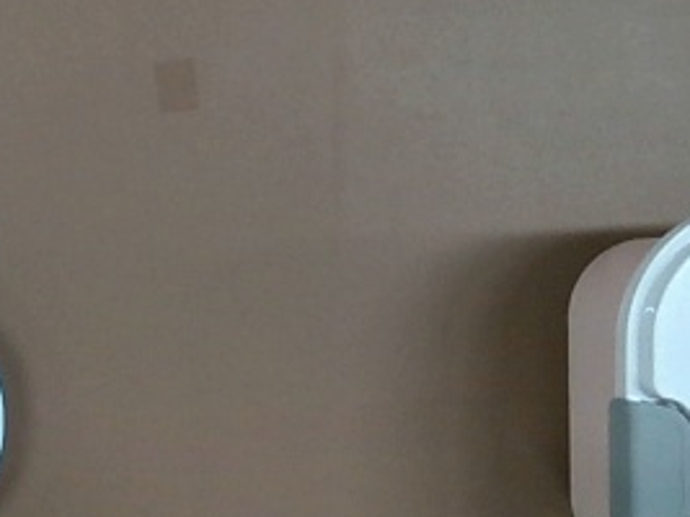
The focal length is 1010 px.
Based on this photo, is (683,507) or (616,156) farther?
(616,156)

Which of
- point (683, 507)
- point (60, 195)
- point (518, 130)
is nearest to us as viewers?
point (683, 507)

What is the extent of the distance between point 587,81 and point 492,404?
200 millimetres

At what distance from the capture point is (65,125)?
0.574 meters

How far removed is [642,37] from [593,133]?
62mm

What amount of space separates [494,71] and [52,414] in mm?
333

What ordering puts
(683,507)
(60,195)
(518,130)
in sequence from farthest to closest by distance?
1. (518,130)
2. (60,195)
3. (683,507)

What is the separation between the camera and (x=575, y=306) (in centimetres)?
60.6

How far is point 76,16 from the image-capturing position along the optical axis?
57.1cm

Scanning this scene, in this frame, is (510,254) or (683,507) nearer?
(683,507)

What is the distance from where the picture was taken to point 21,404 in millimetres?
580

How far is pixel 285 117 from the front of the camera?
0.596 metres

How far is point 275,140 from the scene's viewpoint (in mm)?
596

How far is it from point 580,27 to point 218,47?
0.213 meters

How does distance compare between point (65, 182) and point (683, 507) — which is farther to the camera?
point (65, 182)

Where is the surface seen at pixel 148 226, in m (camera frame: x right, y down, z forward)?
(-0.117, -0.019, 0.586)

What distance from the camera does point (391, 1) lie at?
602 millimetres

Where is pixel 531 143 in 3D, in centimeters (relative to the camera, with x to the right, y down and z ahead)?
(10.7, -6.8, 62.2)

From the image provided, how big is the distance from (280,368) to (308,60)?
0.183 m

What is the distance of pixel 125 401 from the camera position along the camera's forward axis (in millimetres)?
591

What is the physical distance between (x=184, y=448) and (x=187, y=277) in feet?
0.340

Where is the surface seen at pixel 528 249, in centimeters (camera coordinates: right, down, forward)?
(10.6, -0.5, 62.6)

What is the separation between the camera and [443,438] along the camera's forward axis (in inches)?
24.62
